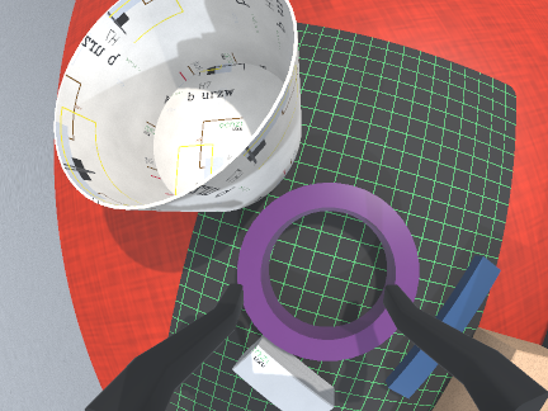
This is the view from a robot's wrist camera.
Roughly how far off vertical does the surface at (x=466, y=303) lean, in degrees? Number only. 90
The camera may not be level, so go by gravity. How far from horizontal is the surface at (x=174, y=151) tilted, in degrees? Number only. 0
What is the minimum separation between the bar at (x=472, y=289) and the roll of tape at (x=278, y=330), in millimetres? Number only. 28
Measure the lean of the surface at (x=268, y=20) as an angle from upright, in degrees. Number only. 4
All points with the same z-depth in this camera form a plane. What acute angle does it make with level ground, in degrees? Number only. 12
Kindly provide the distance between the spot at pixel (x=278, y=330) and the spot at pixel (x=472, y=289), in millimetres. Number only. 124
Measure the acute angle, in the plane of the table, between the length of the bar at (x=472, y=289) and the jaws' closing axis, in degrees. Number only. 55
